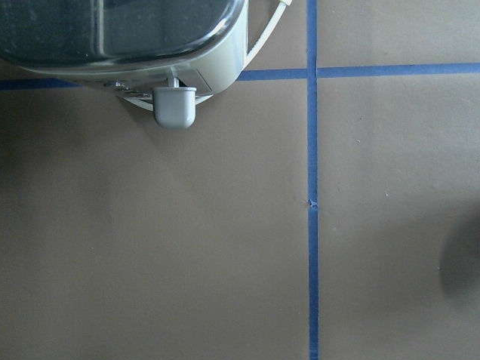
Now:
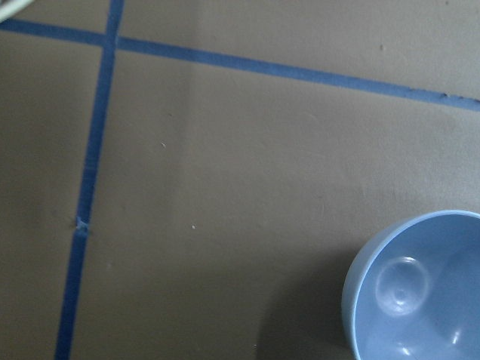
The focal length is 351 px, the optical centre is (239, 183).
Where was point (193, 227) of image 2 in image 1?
[387, 195]
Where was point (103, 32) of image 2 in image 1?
[306, 66]
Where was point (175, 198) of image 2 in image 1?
[371, 176]
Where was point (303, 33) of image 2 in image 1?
[454, 34]
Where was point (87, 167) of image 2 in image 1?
[310, 165]
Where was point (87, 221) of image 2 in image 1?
[316, 201]
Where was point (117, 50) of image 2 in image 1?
[317, 79]
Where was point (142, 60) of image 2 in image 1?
[336, 82]
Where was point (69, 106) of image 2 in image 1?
[291, 125]
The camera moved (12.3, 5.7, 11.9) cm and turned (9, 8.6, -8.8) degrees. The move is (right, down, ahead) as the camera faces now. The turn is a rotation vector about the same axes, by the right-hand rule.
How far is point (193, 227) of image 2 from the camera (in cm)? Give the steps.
In image 1: (387, 195)
Lens distortion: small
Without the rotation = (387, 195) rotated by (-9, -8.6, 8.8) degrees = (323, 267)
Shift in x = 323 − 193 = 130 px
Pixels from centre = 323 − 239 = 84 px
Depth = (focal length × move right − pixels from centre × move ahead) / shift = (351 × 12.3 − 84 × 11.9) / 130 = (4317.3 − 999.6) / 130 = 3317.7 / 130 = 25.5 cm
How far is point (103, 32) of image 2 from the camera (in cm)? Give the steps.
In image 1: (306, 66)
Lens distortion: small
Without the rotation = (306, 66) rotated by (-9, -8.6, 8.8) degrees = (263, 133)
Shift in x = 263 − 103 = 160 px
Pixels from centre = 263 − 239 = 24 px
Depth = (focal length × move right − pixels from centre × move ahead) / shift = (351 × 12.3 − 24 × 11.9) / 160 = (4317.3 − 285.6) / 160 = 4031.7 / 160 = 25.2 cm
